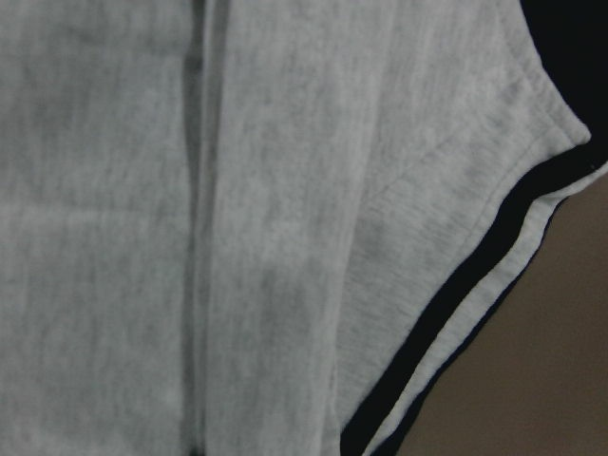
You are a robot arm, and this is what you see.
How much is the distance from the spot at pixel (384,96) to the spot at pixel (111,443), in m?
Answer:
0.127
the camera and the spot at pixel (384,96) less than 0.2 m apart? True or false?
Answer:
true
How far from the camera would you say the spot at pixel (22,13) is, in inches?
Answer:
3.5
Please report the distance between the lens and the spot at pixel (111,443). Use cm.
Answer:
12.8
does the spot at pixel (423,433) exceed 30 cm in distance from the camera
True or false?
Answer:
false
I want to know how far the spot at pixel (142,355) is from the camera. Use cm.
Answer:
12.3
